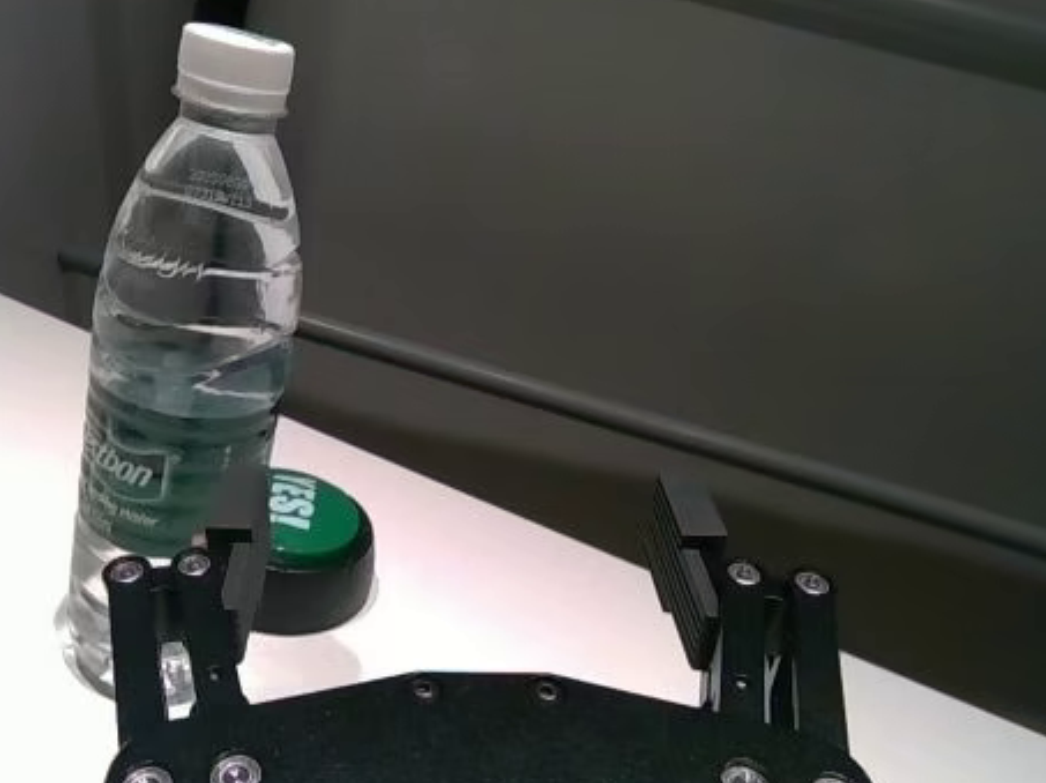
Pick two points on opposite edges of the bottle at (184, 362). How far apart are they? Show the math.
Real size ≈ 5.3 cm
Endpoints: (92, 347), (285, 379)
Size in pixels = sqrt((285 - 92)^2 + (379 - 347)^2) = 196 px
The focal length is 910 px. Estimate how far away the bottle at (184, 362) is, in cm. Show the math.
Distance from the camera = focal length * real size / size in pixels = 910 * 5.3 / 196 = 24.6 cm
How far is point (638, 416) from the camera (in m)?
0.741
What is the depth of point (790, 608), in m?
0.140
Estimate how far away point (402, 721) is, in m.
0.108
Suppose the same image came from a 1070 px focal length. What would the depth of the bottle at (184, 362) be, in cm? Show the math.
Distance from the camera = focal length * real size / size in pixels = 1070 * 5.3 / 196 = 28.9 cm
